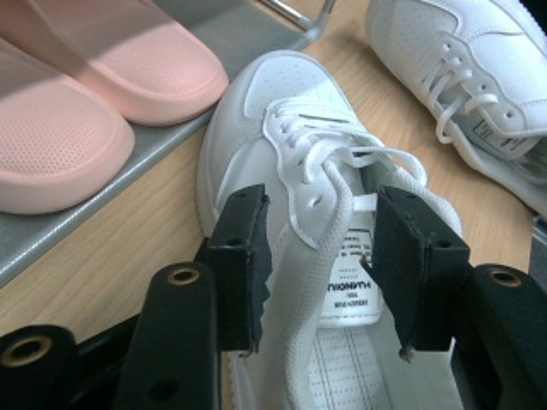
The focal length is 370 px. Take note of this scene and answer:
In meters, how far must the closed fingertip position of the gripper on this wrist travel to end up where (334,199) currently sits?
0.023

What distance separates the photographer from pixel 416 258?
0.254 ft

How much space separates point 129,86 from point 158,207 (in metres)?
0.077

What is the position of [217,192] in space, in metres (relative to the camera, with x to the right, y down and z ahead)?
(-0.029, -0.007, 0.194)

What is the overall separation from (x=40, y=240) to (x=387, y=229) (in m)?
0.173

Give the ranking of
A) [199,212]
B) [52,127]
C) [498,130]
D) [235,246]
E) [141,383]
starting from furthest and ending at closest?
1. [498,130]
2. [199,212]
3. [52,127]
4. [235,246]
5. [141,383]

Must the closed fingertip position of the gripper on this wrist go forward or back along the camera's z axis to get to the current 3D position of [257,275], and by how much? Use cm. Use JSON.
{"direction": "back", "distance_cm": 2.8}

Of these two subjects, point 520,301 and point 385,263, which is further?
point 385,263

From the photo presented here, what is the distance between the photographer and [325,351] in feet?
0.565

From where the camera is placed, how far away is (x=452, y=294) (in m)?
0.075

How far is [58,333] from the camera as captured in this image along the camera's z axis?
62mm

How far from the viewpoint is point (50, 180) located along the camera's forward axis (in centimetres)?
18.2

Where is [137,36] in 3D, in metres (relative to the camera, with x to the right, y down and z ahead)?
(-0.092, -0.114, 0.254)

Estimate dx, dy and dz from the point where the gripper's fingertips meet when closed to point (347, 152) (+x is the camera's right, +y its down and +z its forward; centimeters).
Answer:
(1.9, -3.1, 5.1)

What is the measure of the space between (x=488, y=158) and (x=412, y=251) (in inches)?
12.32

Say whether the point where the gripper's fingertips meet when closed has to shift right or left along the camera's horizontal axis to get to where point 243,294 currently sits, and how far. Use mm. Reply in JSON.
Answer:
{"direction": "left", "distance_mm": 20}

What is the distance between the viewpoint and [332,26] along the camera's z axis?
0.407 metres

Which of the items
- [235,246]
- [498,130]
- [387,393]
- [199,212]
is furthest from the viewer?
[498,130]

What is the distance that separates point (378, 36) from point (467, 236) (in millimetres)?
207

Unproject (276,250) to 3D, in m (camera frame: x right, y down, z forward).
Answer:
(0.001, 0.017, 0.137)

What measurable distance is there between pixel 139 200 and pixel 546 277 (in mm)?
1285

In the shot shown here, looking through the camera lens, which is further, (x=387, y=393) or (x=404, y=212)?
(x=387, y=393)

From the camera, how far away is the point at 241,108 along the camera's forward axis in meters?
0.209

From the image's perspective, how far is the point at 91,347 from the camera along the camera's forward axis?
6.8 centimetres

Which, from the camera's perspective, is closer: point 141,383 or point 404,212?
point 141,383

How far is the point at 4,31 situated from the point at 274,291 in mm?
227

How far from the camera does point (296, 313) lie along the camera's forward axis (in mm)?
123
